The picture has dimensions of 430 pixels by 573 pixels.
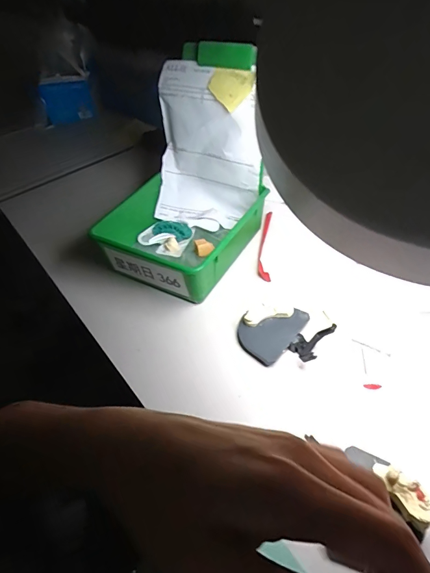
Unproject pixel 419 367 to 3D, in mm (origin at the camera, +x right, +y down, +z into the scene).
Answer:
(189, 74, 350)

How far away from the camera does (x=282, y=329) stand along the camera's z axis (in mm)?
378

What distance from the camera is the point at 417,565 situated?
0.136m

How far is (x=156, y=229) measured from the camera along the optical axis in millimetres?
487

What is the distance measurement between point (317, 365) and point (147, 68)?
69.1cm

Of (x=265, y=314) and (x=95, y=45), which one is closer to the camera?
(x=265, y=314)

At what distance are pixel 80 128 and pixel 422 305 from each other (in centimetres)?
71.4

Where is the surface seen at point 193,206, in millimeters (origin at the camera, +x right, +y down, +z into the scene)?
(-29, -109, 519)

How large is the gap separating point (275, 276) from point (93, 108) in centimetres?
58.0

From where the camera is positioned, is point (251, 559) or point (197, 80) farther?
point (197, 80)

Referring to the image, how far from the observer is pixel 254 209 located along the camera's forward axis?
0.435 m

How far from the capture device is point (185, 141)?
483 mm

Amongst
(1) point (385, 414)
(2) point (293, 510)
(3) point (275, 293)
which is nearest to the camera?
(2) point (293, 510)

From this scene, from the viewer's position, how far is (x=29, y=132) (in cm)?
75.8

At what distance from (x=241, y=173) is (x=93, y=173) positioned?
336 millimetres

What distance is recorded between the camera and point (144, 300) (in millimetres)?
446

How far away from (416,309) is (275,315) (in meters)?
0.148

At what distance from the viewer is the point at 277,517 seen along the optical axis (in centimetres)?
13.9

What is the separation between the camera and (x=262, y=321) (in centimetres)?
38.7

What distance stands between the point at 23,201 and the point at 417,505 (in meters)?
0.692

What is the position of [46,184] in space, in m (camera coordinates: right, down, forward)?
(-0.286, -0.174, 0.646)

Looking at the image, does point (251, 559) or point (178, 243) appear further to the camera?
point (178, 243)

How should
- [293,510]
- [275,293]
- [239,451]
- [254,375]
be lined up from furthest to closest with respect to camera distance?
[275,293] → [254,375] → [239,451] → [293,510]
